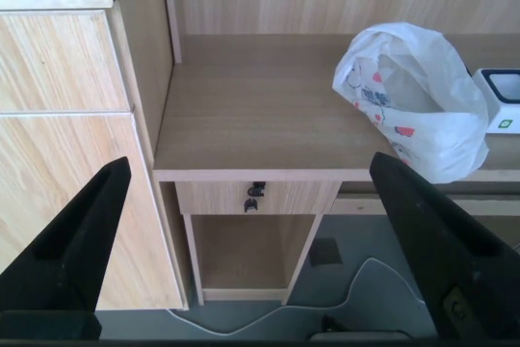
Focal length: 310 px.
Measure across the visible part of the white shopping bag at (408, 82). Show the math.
True size ~ 31.7 cm
Endpoints: (360, 32), (483, 161)
Size in the image = sqrt((483 - 360)**2 + (161 - 32)**2) = 178 px
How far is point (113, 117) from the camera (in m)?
0.423
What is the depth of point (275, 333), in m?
1.026
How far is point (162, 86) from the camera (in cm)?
58.7
